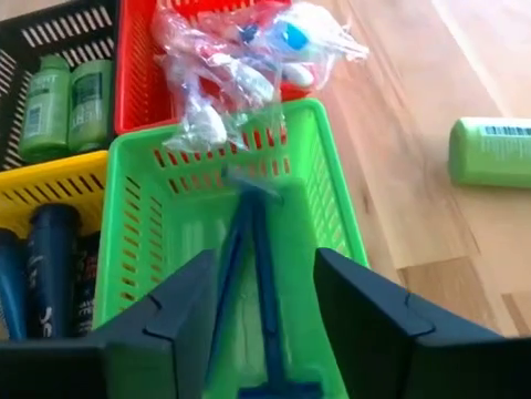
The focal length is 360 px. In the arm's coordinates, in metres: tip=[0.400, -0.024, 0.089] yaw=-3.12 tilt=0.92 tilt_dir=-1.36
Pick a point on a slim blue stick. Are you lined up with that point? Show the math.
Slim blue stick: at (268, 290)
Going straight down, the gripper lands at: (297, 321)
Gap right in the image ~ -0.014 m
Gap up in the image ~ 0.014 m
Image right, in the arm's axes = (cos(yaw), sin(yaw)) = (cos(-3.12), sin(-3.12)) = (-1.000, -0.022)
Image up, in the arm's axes = (-sin(yaw), cos(yaw)) = (0.022, -1.000)
Move = gap right * image right + gap up * image up = -0.014 * (-1.000, -0.022) + 0.014 * (0.022, -1.000) = (0.014, -0.014) m
Goal = tip + move = (0.400, -0.024) + (0.014, -0.014) = (0.414, -0.038) m
Distance to move = sqrt(0.014**2 + (-0.014)**2) = 0.01980 m
Lined up (within 0.02 m)? 0.01980 < 0.02, so yes
